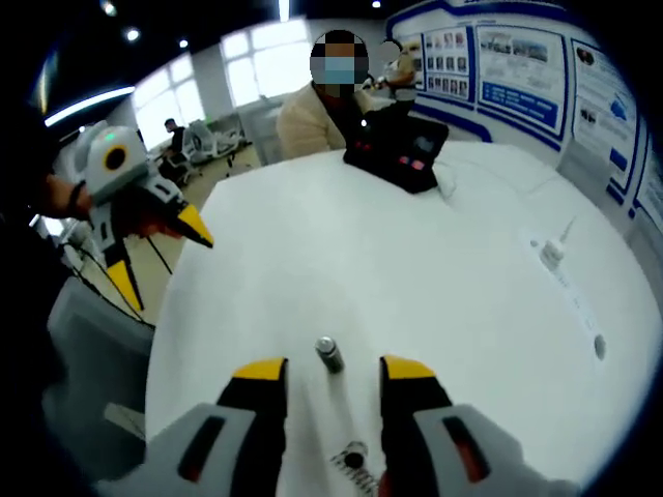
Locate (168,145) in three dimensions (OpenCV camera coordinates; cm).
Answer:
(-294.0, -196.1, 261.5)

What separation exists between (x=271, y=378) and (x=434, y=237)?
0.876ft

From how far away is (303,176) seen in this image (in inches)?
18.13

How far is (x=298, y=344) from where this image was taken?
0.651ft

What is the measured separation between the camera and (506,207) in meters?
0.311

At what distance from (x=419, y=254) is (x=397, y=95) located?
2170 mm

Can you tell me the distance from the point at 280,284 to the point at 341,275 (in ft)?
0.243

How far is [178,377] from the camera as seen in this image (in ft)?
0.562

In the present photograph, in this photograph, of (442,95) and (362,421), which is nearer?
(362,421)

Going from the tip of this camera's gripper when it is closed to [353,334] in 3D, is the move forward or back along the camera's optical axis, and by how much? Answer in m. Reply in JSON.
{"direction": "forward", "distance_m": 0.074}

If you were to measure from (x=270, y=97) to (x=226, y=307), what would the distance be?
171.10 inches

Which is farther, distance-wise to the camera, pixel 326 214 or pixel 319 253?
pixel 326 214

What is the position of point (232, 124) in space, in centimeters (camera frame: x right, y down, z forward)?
(-197.1, -253.7, 328.9)

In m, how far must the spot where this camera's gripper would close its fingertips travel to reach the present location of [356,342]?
0.072

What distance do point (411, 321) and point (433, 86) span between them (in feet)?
11.259

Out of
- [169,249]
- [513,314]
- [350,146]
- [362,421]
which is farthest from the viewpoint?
[169,249]

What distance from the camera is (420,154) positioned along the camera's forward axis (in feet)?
1.121

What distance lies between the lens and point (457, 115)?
2039 millimetres

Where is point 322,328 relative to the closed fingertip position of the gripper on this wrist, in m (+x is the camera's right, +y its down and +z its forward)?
(-0.016, 0.010, 0.082)

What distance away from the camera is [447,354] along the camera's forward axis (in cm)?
16.9

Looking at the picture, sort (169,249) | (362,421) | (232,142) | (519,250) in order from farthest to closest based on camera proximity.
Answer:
(232,142), (169,249), (519,250), (362,421)

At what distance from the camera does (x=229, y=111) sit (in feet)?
10.148

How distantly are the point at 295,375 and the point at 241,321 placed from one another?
0.090 m

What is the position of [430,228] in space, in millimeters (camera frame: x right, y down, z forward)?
(138, -41, 291)

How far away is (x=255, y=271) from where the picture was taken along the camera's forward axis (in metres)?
0.274

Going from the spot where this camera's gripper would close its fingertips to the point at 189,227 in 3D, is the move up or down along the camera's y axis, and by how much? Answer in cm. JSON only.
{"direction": "up", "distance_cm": 8.9}

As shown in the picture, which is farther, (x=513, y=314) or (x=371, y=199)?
(x=371, y=199)
